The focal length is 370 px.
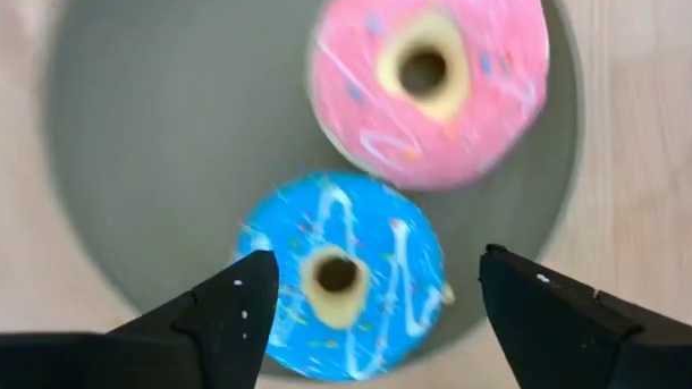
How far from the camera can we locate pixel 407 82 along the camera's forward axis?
0.455 feet

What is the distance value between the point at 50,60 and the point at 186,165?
0.07 m

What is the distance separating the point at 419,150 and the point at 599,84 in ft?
0.30

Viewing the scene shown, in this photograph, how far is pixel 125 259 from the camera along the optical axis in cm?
16.5

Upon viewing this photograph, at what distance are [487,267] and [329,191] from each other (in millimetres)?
70

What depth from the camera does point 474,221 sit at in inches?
6.53

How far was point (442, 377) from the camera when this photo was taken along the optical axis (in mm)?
193

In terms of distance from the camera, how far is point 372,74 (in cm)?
13.0

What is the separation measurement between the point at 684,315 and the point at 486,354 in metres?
0.10

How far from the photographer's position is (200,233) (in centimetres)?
16.8

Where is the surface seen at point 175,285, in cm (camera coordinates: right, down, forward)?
(-7.9, 4.2, 16.8)

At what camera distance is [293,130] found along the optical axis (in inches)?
6.38

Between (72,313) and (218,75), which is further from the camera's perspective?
(72,313)

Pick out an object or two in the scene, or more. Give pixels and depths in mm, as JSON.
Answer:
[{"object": "grey plate", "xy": [149, 137], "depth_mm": 160}, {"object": "blue sprinkled donut", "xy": [342, 272], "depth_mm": 157}, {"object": "larger pink donut", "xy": [433, 82], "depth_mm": 140}]

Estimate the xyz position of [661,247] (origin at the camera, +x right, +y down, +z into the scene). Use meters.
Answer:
(0.154, 0.026, 0.178)

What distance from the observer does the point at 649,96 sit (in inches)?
6.36

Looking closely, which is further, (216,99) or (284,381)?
(284,381)

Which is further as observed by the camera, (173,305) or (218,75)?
(218,75)
